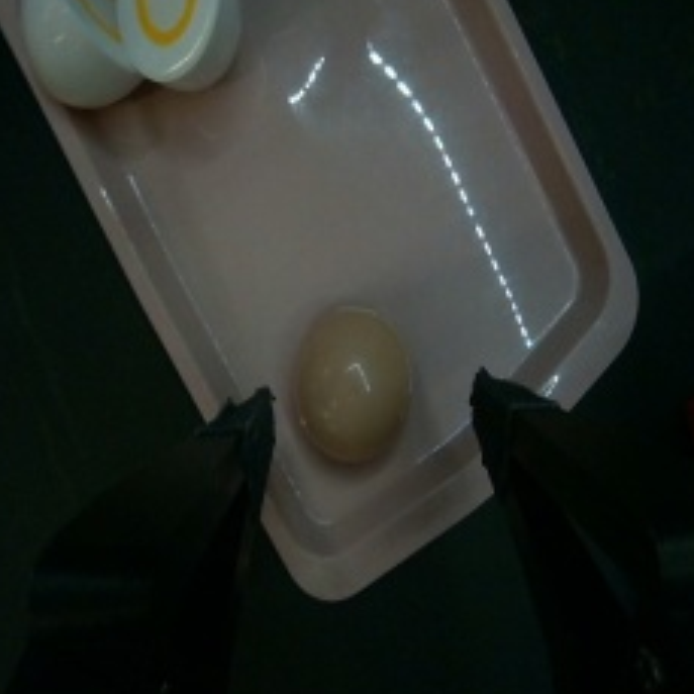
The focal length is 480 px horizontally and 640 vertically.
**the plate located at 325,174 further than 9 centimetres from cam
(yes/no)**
yes

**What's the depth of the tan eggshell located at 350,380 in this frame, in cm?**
roughly 16 centimetres

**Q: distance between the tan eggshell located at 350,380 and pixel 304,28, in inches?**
roughly 4 inches

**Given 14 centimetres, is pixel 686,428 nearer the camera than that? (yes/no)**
no

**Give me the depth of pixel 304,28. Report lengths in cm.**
roughly 18 centimetres

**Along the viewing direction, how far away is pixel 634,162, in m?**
roughly 0.18 metres

